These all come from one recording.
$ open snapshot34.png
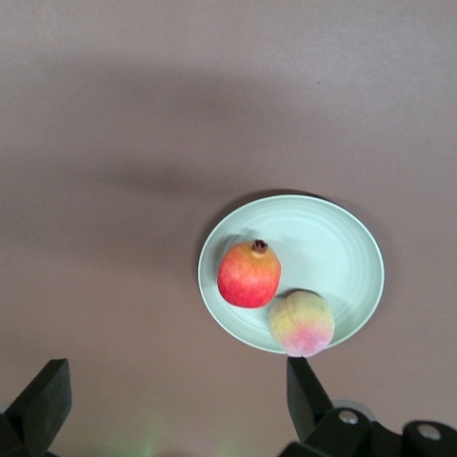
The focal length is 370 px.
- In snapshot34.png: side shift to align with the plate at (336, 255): Right: 0.178m
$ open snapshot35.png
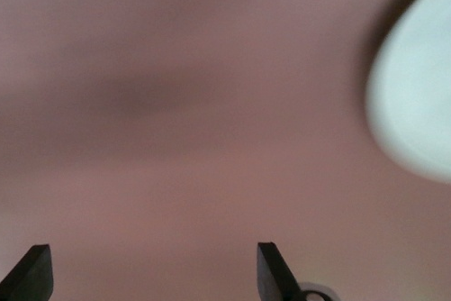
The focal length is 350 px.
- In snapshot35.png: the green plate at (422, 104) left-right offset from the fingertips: Right: 0.232m
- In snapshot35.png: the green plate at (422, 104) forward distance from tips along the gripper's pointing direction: 0.151m
